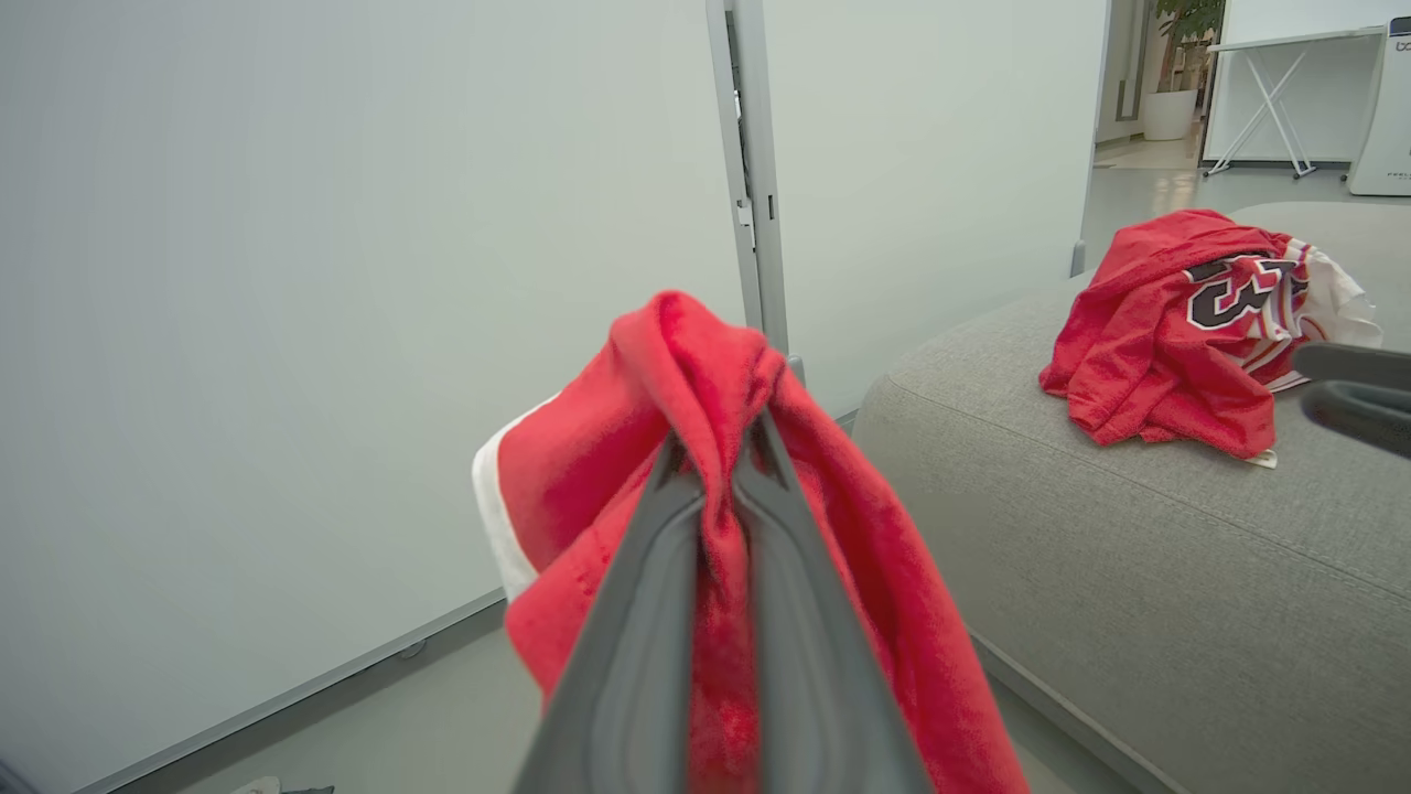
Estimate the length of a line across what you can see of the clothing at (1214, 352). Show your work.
True size ≈ 16.8 cm
Endpoints: (1112, 244), (1273, 413)
Size in pixels = √((1273 - 1112)² + (413 - 244)²) = 233 px
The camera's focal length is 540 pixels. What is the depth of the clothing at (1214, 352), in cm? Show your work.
Distance from the camera = focal length · true size / size in pixels = 540 · 16.8 / 233 = 38.9 cm
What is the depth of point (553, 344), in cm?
66.7
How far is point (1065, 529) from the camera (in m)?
0.41
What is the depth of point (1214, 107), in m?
2.91
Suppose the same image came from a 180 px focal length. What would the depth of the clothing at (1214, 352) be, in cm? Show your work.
Distance from the camera = focal length · true size / size in pixels = 180 · 16.8 / 233 = 13.0 cm
